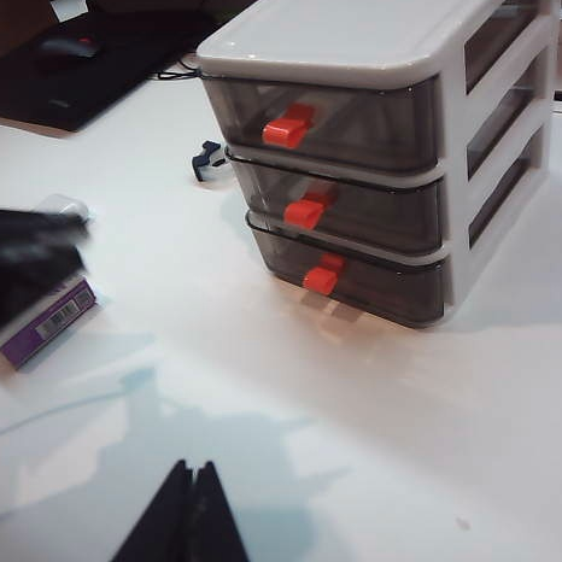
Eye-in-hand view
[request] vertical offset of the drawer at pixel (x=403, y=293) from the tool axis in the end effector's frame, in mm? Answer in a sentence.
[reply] Move the gripper 88 mm down.
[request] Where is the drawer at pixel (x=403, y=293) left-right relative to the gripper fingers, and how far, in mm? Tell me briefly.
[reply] Around 91 mm right.
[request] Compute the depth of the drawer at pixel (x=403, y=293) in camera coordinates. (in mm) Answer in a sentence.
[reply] Its depth is about 304 mm.
